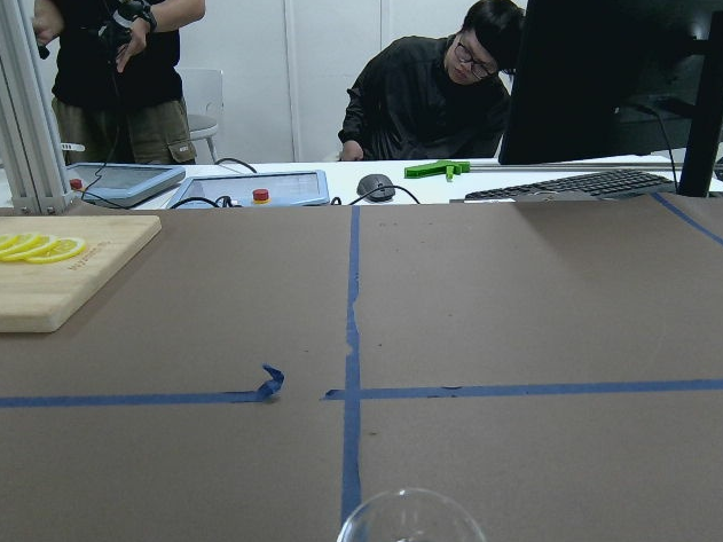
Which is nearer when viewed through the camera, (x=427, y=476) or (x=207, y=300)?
(x=427, y=476)

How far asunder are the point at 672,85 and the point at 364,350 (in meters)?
0.68

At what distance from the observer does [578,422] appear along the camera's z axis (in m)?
0.32

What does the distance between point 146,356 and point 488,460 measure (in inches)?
9.93

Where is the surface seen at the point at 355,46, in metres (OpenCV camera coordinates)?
(-0.026, -1.023, 2.408)

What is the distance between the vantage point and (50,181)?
66.1cm

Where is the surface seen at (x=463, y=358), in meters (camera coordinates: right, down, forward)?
(0.074, 0.063, 0.385)

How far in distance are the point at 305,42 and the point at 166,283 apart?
216.5cm

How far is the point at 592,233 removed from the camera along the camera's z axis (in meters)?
0.60

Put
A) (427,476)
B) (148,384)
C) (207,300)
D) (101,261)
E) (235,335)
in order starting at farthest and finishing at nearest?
(101,261) > (207,300) > (235,335) > (148,384) > (427,476)

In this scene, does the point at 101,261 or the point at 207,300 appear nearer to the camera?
the point at 207,300

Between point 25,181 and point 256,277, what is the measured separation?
0.37 meters

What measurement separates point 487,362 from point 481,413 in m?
0.06

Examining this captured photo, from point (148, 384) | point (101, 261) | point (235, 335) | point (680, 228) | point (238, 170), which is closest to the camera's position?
point (148, 384)

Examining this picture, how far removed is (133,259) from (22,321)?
0.487 feet

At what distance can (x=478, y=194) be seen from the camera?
1.03 m

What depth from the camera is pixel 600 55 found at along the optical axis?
708 millimetres

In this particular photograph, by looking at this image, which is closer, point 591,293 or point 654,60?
point 591,293

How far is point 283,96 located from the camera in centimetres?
249.0

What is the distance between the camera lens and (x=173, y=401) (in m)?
0.34

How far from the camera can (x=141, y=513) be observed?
0.27 metres

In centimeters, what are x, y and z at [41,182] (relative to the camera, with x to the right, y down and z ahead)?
(-39.8, -11.0, 66.0)

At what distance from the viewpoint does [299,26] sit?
2369 mm
